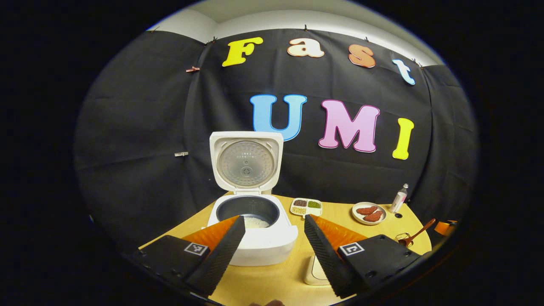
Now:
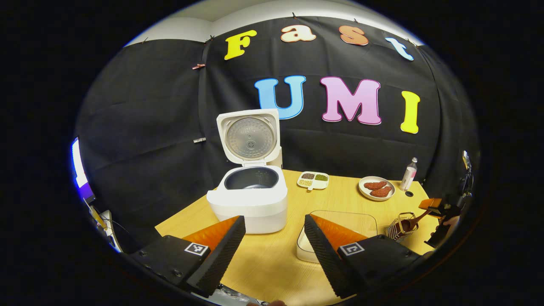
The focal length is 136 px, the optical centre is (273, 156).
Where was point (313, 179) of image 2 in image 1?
[306, 206]
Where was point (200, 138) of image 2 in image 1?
[182, 152]
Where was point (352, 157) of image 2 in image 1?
[343, 184]
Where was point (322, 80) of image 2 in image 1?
[323, 102]
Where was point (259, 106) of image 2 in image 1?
[252, 124]
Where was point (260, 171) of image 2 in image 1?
[255, 200]
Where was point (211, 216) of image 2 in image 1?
hidden
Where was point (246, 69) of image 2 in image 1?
[244, 81]
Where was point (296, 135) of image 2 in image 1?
[289, 160]
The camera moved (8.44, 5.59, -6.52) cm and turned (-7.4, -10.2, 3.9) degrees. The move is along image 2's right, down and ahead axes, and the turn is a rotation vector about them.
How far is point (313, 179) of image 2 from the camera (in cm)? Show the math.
Same point in image 1: (306, 206)
Lens distortion: too large to triangulate
Depth ≈ 70.7 cm
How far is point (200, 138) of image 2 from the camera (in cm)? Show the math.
Same point in image 1: (182, 152)
Lens distortion: too large to triangulate
Depth ≈ 98.7 cm
